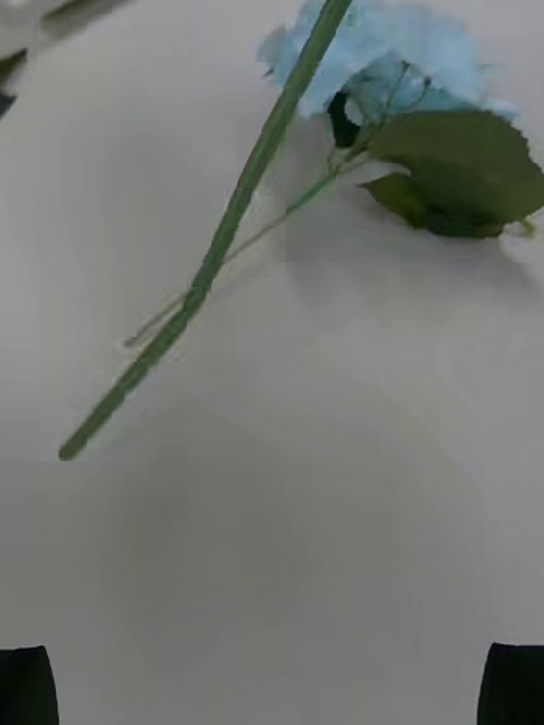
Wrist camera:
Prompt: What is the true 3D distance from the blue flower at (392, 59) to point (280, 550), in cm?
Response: It's about 27 centimetres.

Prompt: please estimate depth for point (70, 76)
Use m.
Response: It's about 0.54 metres away.

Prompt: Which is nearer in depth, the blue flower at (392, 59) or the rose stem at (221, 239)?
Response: The blue flower is the nearer one.

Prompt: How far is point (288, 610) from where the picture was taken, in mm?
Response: Point (288, 610) sits about 320 millimetres away.

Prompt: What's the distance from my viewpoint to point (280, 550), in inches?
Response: Estimated at 13 inches.

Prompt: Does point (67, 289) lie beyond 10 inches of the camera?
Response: yes

